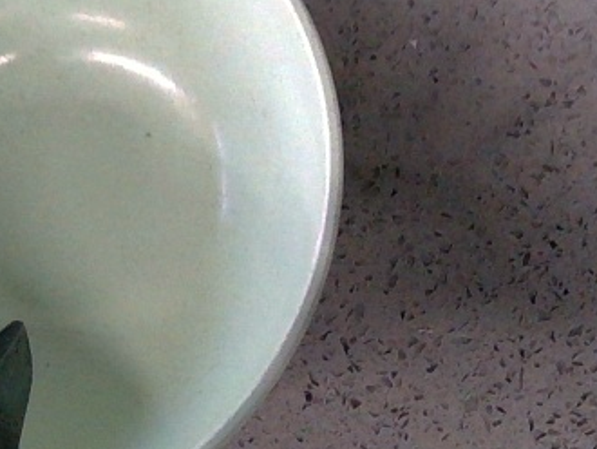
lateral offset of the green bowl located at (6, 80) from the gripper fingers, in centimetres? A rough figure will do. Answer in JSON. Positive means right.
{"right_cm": -7}
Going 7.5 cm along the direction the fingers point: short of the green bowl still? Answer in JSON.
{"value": true}
